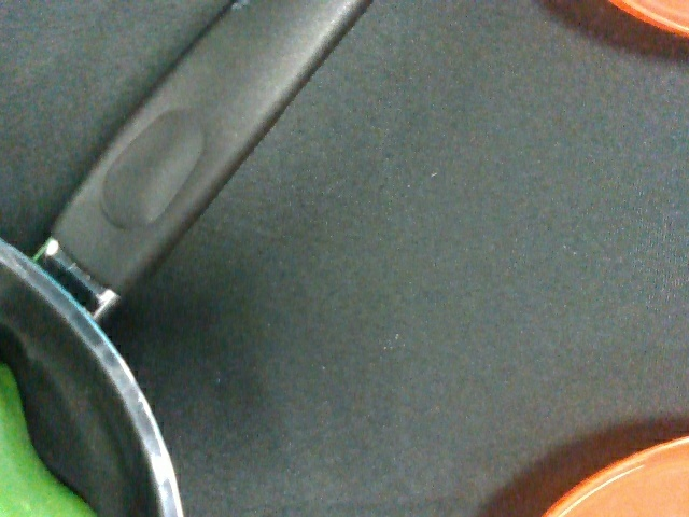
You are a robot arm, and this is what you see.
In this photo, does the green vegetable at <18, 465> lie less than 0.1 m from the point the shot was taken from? No.
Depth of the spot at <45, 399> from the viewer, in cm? Roughly 22.5 cm.
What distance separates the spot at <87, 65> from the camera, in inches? 8.9 in or so.
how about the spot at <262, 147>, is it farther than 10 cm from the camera Yes.
